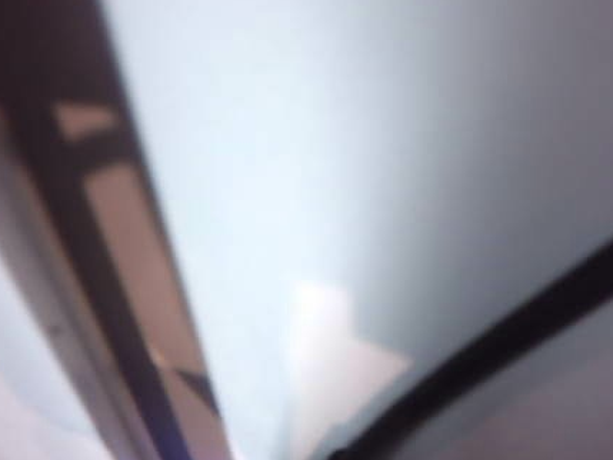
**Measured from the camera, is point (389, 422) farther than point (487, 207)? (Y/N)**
Y

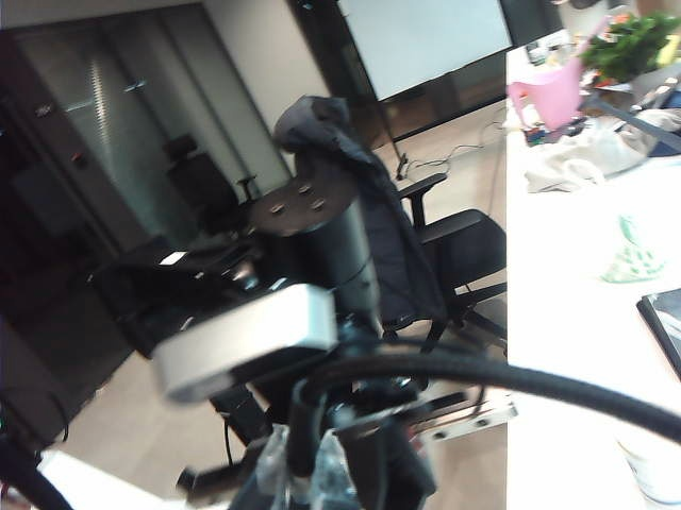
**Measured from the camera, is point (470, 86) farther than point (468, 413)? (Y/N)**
Y

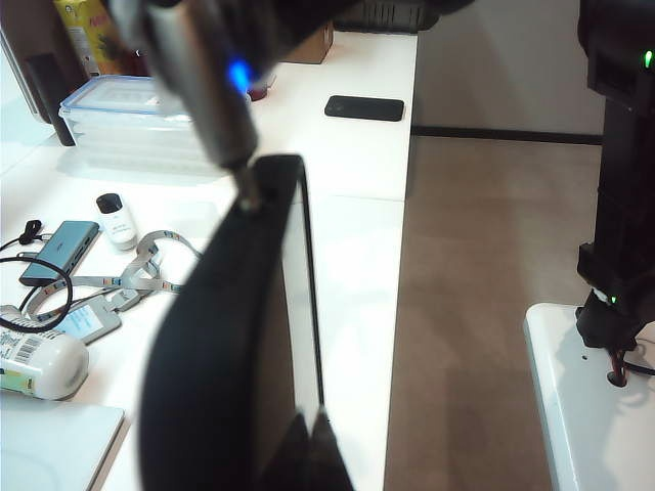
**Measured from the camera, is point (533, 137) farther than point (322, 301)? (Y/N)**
Y

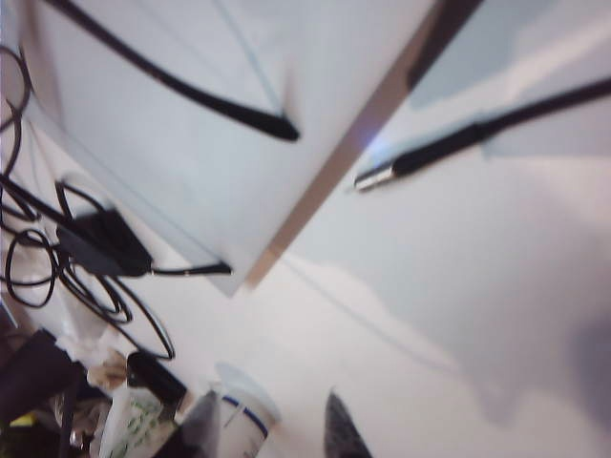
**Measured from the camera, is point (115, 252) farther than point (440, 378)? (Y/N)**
Y

